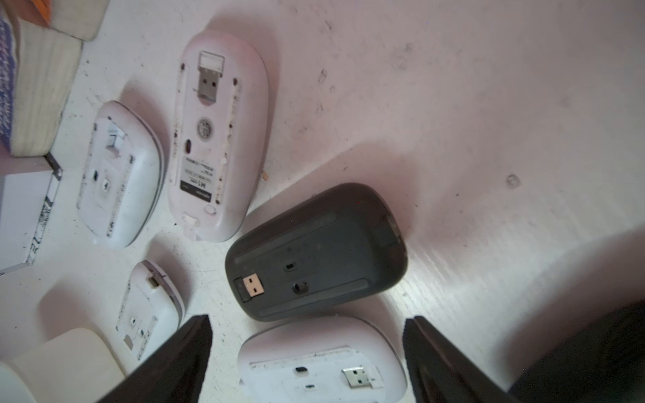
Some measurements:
[request] Please say distance from gripper finger tip until the white plastic computer mouse near (x=328, y=358).
(A) 3.0 cm
(B) 5.3 cm
(C) 1.7 cm
(D) 0.9 cm
[reply] (B) 5.3 cm
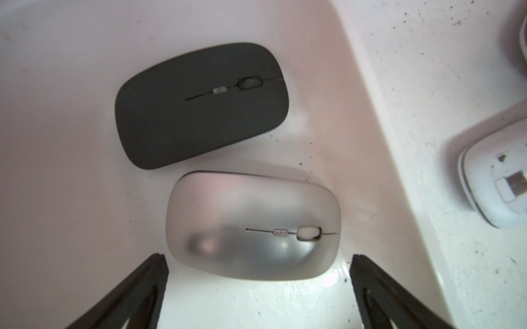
[request] Please say distance from gripper finger tip until the black mouse near (x=211, y=97).
(A) 16.0 cm
(B) 5.4 cm
(C) 3.1 cm
(D) 9.3 cm
[reply] (D) 9.3 cm
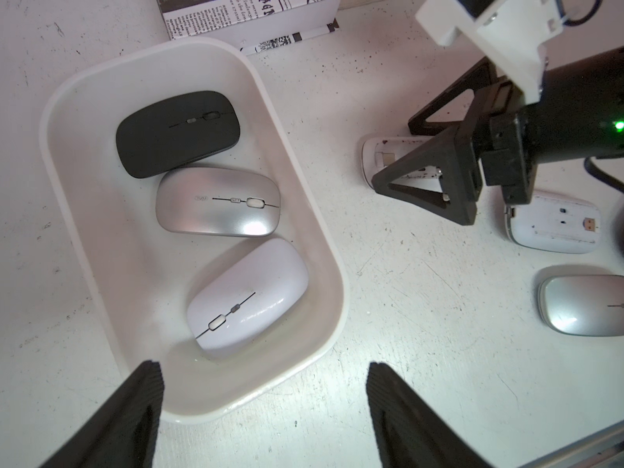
[request] Please say distance from gripper finger tip until the black mouse near (x=187, y=127).
(A) 45.8 cm
(B) 99.0 cm
(C) 21.2 cm
[reply] (C) 21.2 cm
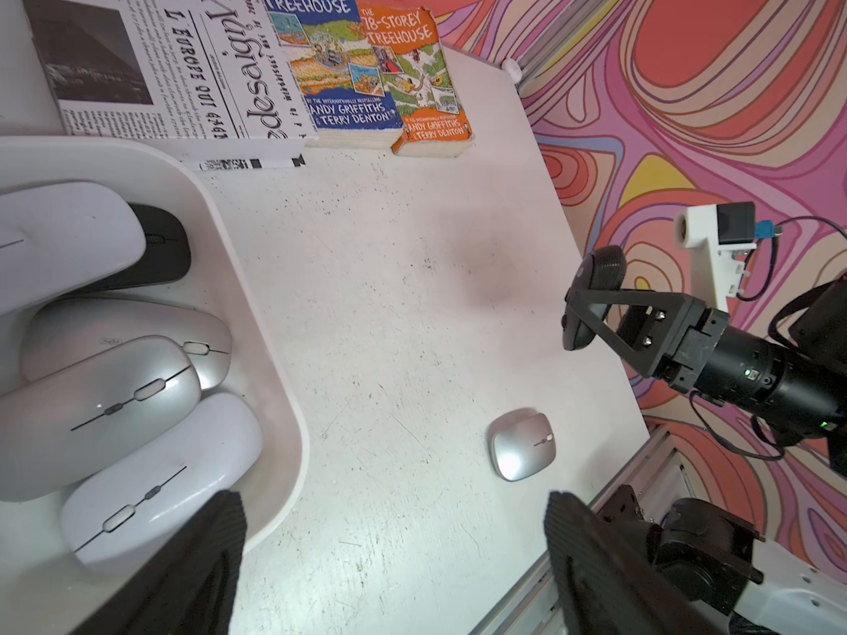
[request] Please say distance from gripper finger tip until the white mouse near (x=4, y=252).
(A) 95.8 cm
(B) 25.2 cm
(C) 49.1 cm
[reply] (B) 25.2 cm
